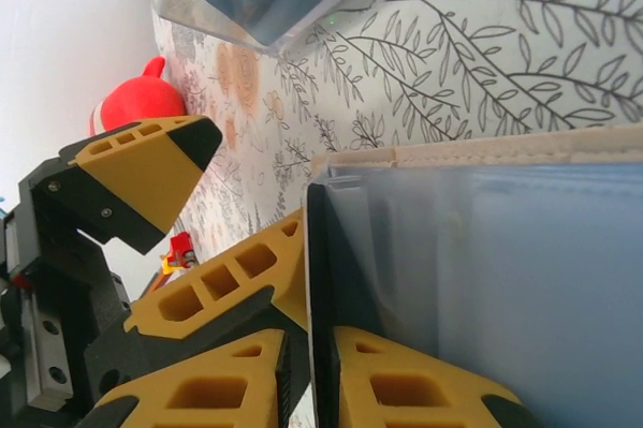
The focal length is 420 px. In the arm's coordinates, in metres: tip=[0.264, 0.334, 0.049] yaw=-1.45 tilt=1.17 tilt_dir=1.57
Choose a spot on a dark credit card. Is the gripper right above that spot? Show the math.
Dark credit card: pixel (319, 260)
Going straight down, the gripper lands at: (395, 322)
Gap right in the picture ≈ -0.021 m
Gap up in the picture ≈ 0.009 m
Picture right, in the arm's axes = (cos(yaw), sin(yaw)) = (cos(-1.45), sin(-1.45)) = (0.121, -0.993)
Picture up, in the arm's axes = (-sin(yaw), cos(yaw)) = (0.993, 0.121)
Move = gap right × picture right + gap up × picture up = -0.021 × (0.121, -0.993) + 0.009 × (0.993, 0.121) = (0.006, 0.022) m
Goal = tip + move = (0.264, 0.334) + (0.006, 0.022) = (0.270, 0.356) m
Length of the move = √(0.006² + 0.022²) = 0.023 m
Lined up (within 0.02 m)? 0.023 ≥ 0.02, so no
